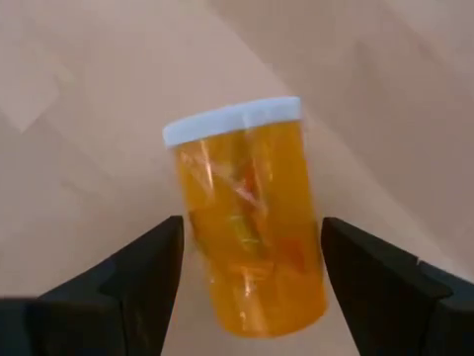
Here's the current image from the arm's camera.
How wide do my fingers need to spread to hold the orange medicine bottle in mm?

38

How much length does the orange medicine bottle have in mm?

67

How far off is the white cap from whoever took this picture in mm?

89

So how far away from us is the orange medicine bottle in this picture in mm?

90

